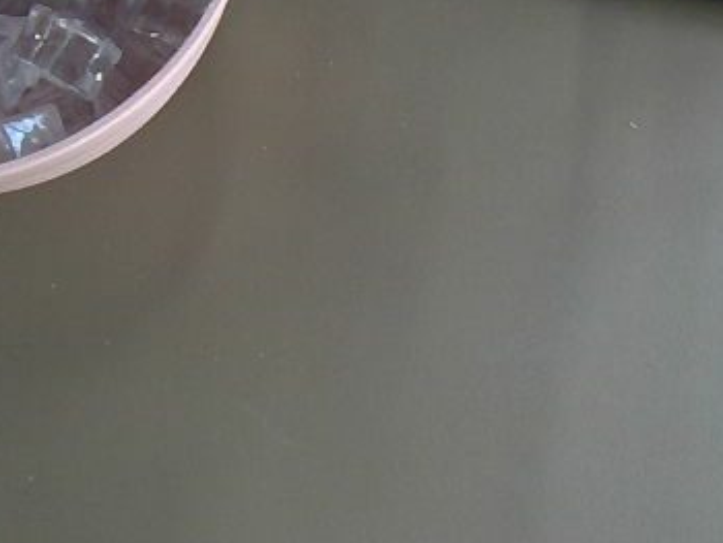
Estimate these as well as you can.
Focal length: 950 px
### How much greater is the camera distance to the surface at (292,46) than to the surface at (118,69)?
About 0.065 m.

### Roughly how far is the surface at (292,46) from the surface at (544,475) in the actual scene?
About 0.191 m.

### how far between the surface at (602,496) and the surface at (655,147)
About 0.139 m.

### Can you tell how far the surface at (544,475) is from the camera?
About 0.355 m.

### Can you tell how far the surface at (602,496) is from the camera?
About 0.356 m.

